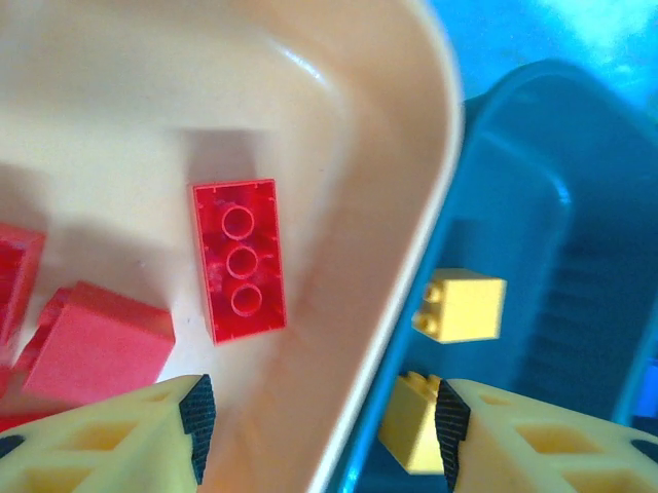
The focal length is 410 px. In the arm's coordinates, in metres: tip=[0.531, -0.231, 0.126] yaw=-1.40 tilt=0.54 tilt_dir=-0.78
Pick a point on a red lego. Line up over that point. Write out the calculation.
Red lego: at (236, 218)
Spot straight below the gripper: (238, 307)
Offset right in the picture ≈ 0.001 m
Offset up in the picture ≈ 0.036 m
Picture right, in the arm's axes = (cos(yaw), sin(yaw)) = (cos(-1.40), sin(-1.40)) = (0.170, -0.985)
Picture up, in the arm's axes = (-sin(yaw), cos(yaw)) = (0.985, 0.170)
Move = offset right * picture right + offset up * picture up = 0.001 * (0.170, -0.985) + 0.036 * (0.985, 0.170) = (0.036, 0.005) m
Goal = tip + move = (0.531, -0.231) + (0.036, 0.005) = (0.567, -0.226) m
Length of the move = sqrt(0.036^2 + 0.005^2) = 0.036 m
Lined up to begin with (within 0.02 m)? 0.036 >= 0.02, so no
